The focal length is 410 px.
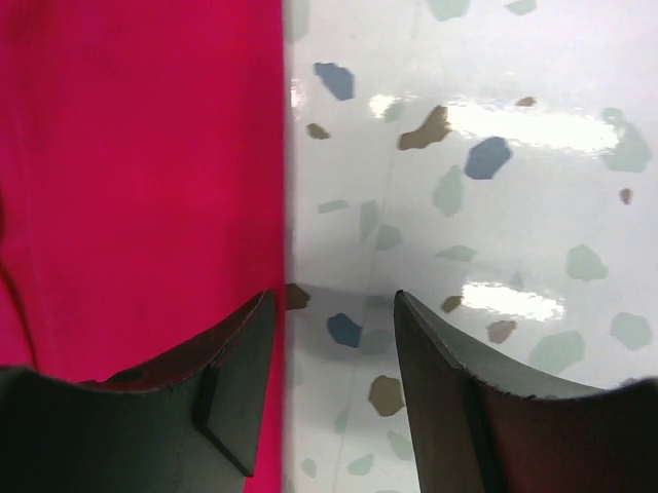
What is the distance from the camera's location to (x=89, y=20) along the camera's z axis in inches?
5.48

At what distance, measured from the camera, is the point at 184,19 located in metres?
0.133

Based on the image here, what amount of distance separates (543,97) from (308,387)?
0.136 metres

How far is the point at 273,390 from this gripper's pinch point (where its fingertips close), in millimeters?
51

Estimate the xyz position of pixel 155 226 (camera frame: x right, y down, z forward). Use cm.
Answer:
(-7.0, -1.0, 15.5)

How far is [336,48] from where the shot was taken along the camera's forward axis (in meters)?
0.131

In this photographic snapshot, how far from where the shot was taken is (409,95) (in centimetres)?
13.2

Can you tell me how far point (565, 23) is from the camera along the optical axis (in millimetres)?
120

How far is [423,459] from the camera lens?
4.08 inches

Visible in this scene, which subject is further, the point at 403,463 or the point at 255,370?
the point at 403,463

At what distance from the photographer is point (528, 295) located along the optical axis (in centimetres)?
14.4

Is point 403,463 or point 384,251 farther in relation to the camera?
point 403,463

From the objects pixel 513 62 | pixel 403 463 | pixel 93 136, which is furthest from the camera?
pixel 403 463

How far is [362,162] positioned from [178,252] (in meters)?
0.079

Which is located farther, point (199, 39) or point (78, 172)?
point (78, 172)

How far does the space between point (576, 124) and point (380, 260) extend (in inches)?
3.03

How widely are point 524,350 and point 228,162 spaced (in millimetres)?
129

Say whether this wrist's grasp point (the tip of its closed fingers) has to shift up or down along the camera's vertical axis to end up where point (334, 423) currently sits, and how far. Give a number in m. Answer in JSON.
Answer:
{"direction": "down", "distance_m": 0.054}

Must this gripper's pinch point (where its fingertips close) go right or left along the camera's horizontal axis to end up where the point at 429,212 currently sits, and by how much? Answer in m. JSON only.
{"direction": "right", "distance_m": 0.033}

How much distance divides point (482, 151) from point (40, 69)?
0.163 meters

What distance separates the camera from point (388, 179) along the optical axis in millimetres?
140

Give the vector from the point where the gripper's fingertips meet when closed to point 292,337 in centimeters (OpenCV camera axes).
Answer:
(-1.6, 1.6, 1.2)

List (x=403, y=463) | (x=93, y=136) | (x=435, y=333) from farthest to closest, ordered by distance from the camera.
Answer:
(x=403, y=463) → (x=93, y=136) → (x=435, y=333)

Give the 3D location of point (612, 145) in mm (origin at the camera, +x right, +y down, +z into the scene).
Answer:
(88, -34, 127)

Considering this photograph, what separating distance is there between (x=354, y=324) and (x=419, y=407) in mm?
55

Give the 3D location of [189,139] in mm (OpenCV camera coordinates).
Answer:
(-53, -41, 145)

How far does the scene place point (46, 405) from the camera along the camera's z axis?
3.8cm
